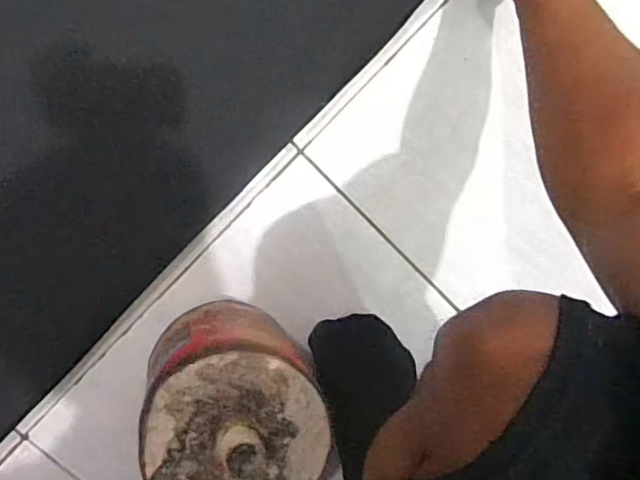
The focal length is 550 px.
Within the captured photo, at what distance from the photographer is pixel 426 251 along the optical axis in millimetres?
593

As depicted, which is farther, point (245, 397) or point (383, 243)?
point (383, 243)

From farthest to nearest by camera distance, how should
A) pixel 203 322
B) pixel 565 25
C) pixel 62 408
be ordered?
pixel 62 408
pixel 203 322
pixel 565 25

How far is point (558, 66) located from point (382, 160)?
0.20 m

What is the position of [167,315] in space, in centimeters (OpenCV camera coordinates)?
(-15.4, 7.5, 54.2)

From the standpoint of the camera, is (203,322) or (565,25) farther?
(203,322)

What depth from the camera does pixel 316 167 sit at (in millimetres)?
554

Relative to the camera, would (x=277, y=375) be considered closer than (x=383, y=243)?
Yes

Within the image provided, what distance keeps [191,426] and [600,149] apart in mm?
332

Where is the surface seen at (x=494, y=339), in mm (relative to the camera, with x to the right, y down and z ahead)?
(76, 43, 253)

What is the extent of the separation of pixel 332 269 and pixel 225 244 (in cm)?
11.6

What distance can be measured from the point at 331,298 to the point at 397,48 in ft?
0.85

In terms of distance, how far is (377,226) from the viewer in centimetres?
58.3

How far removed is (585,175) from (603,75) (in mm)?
72

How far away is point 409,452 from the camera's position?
11.88 inches

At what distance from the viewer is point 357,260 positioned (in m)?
0.58

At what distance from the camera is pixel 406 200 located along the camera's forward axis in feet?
1.91

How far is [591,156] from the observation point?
351 mm

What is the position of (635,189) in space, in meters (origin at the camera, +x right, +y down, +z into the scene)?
(0.167, -0.028, 0.312)

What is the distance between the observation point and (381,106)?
555 mm

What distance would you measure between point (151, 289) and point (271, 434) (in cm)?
20.0

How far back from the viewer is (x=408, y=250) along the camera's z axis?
59.0 cm

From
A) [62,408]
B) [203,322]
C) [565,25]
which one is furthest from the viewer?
[62,408]
